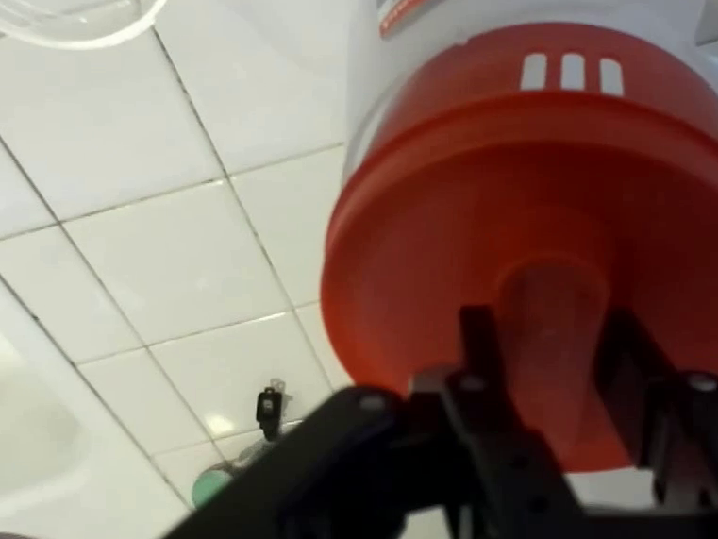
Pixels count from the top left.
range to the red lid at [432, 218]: 157 millimetres
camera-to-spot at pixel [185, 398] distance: 551 millimetres
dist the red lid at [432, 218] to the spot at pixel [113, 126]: 309 millimetres
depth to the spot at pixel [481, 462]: 95 millimetres
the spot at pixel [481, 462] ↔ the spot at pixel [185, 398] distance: 485 millimetres
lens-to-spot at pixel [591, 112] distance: 145 millimetres
